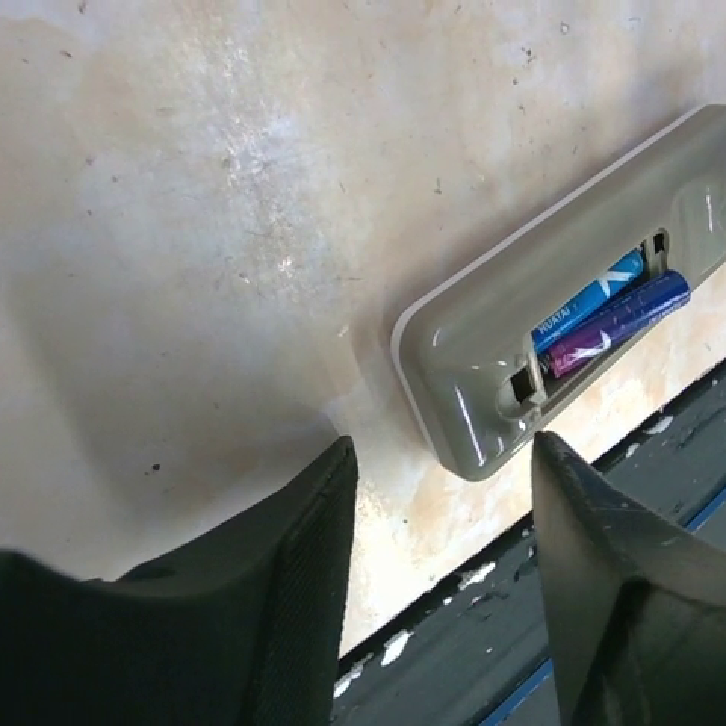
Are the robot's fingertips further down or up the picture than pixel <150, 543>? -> up
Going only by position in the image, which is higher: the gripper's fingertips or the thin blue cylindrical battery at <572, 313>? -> the thin blue cylindrical battery at <572, 313>
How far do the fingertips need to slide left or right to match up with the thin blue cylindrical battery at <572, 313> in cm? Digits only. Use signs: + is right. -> 3.1
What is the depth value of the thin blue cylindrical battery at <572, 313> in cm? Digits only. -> 16.2
